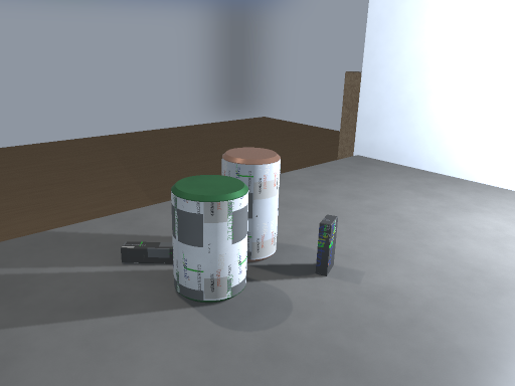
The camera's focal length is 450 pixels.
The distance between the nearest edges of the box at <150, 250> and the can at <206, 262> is 0.8 in.
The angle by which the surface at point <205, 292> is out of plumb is 0°.
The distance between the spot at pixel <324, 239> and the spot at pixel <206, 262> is 5.3 in.
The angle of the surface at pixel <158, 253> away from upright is 3°.
